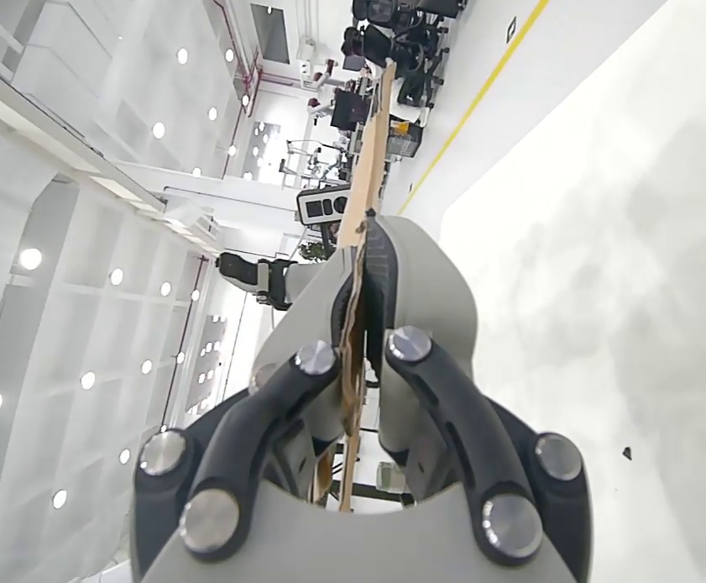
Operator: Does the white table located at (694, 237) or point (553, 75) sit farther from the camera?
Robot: point (553, 75)
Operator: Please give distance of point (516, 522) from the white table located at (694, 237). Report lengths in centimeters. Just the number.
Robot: 24.9
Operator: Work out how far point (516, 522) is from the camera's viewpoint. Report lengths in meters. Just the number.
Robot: 0.056
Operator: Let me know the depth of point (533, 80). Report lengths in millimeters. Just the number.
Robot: 1520
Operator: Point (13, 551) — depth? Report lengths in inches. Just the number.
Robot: 158.4
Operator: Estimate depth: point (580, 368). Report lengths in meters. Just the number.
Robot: 0.315
